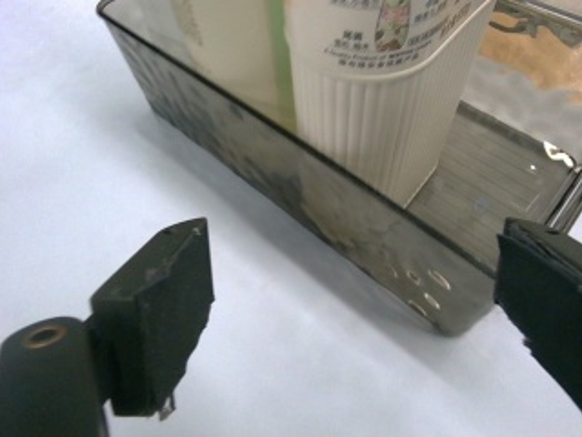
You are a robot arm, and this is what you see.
Which lies at a shorter distance from the camera: the point at (510,419) or the point at (426,97)?
a. the point at (426,97)
b. the point at (510,419)
Answer: a.
Measure how much further back the point at (239,303) is relative to the point at (117,361).
a. 9.5 cm
b. 14.3 cm
Answer: b.
Give an estimate of the distance between the point at (426,97) and the point at (510,419).
a. 7.7 cm
b. 4.0 cm
c. 14.8 cm
Answer: c.
What is the direct line distance between the point at (524,175) and the point at (479,159)?
a. 4.7 cm
b. 12.9 cm
c. 2.9 cm
d. 7.8 cm
Answer: c.
Estimate, in the real 3D scene, the distance from the point at (217,22) to the point at (117,361).
a. 13.6 cm
b. 9.5 cm
Answer: a.
What's the camera's distance to the point at (479,159)?
a. 109.9 cm
b. 24.5 cm
c. 11.6 cm
d. 51.9 cm
Answer: b.
What depth does the camera see the point at (524,175) at?
a. 106.9 cm
b. 23.5 cm
c. 50.2 cm
Answer: b.
